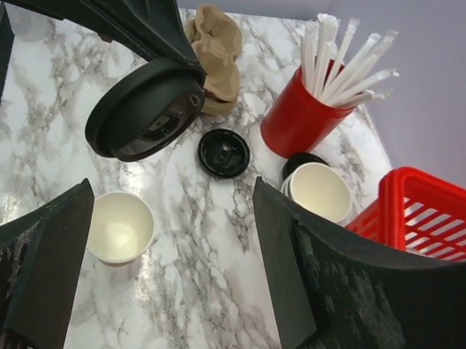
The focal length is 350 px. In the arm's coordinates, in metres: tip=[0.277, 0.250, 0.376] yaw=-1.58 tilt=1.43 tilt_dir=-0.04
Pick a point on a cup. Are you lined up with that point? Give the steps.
Cup: pixel (316, 187)
Going straight down, the gripper lands at: (122, 307)
Error right in the image ≈ 0.246 m
Error up in the image ≈ 0.141 m
Image right, in the arm's axes = (cos(yaw), sin(yaw)) = (cos(-1.58), sin(-1.58)) = (-0.009, -1.000)
Image up, in the arm's axes = (-sin(yaw), cos(yaw)) = (1.000, -0.009)
Move = error right · image right + error up · image up = 0.246 · (-0.009, -1.000) + 0.141 · (1.000, -0.009) = (0.139, -0.247) m
Target = tip + move = (0.277, 0.250) + (0.139, -0.247) = (0.416, 0.003) m
Length of the move = √(0.139² + (-0.247)²) = 0.283 m
Lined up (within 0.02 m)? 0.283 ≥ 0.02, so no
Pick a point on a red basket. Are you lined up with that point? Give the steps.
Red basket: pixel (417, 213)
Going straight down, the gripper lands at: (122, 307)
Error right in the image ≈ 0.305 m
Error up in the image ≈ 0.074 m
Image right, in the arm's axes = (cos(yaw), sin(yaw)) = (cos(-1.58), sin(-1.58)) = (-0.009, -1.000)
Image up, in the arm's axes = (-sin(yaw), cos(yaw)) = (1.000, -0.009)
Move = error right · image right + error up · image up = 0.305 · (-0.009, -1.000) + 0.074 · (1.000, -0.009) = (0.071, -0.306) m
Target = tip + move = (0.277, 0.250) + (0.071, -0.306) = (0.348, -0.056) m
Length of the move = √(0.071² + (-0.306)²) = 0.314 m
Lined up (within 0.02 m)? 0.314 ≥ 0.02, so no
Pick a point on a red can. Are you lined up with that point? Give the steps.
Red can: pixel (298, 121)
Going straight down, the gripper lands at: (122, 307)
Error right in the image ≈ 0.250 m
Error up in the image ≈ 0.262 m
Image right, in the arm's axes = (cos(yaw), sin(yaw)) = (cos(-1.58), sin(-1.58)) = (-0.009, -1.000)
Image up, in the arm's axes = (-sin(yaw), cos(yaw)) = (1.000, -0.009)
Move = error right · image right + error up · image up = 0.250 · (-0.009, -1.000) + 0.262 · (1.000, -0.009) = (0.260, -0.252) m
Target = tip + move = (0.277, 0.250) + (0.260, -0.252) = (0.537, -0.002) m
Length of the move = √(0.260² + (-0.252)²) = 0.362 m
Lined up (within 0.02 m)? 0.362 ≥ 0.02, so no
